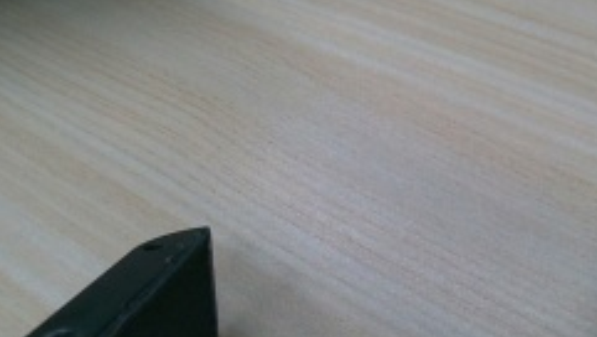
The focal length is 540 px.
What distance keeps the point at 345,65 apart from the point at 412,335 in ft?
0.231

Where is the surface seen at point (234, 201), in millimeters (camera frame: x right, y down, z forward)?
(-13, 7, 121)

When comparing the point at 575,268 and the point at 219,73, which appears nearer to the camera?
the point at 575,268

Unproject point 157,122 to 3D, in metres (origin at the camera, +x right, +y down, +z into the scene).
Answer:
(-0.033, -0.010, 0.136)

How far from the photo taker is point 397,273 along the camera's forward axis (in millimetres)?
106

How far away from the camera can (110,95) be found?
5.60 inches

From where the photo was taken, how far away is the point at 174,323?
0.073 m

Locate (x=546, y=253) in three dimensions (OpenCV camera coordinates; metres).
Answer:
(0.051, 0.017, 0.103)

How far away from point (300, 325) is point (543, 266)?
50 mm

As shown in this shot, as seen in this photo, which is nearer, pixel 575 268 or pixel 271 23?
pixel 575 268

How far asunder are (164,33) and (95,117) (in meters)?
0.030

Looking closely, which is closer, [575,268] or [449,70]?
[575,268]

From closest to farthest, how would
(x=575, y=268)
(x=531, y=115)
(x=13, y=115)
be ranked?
(x=575, y=268) → (x=531, y=115) → (x=13, y=115)

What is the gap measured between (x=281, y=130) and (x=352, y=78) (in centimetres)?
2.3

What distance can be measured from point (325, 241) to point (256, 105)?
0.041 metres

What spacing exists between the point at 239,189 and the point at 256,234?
0.012 meters

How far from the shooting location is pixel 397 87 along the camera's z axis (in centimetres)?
13.2

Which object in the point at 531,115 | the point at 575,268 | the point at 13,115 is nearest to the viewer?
the point at 575,268

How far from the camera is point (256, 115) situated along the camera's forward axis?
133 mm

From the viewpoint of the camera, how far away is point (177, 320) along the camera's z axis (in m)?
0.074

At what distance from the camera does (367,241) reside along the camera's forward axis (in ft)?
0.363

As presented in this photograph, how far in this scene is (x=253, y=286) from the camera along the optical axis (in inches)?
4.31

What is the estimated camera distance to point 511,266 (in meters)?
0.103
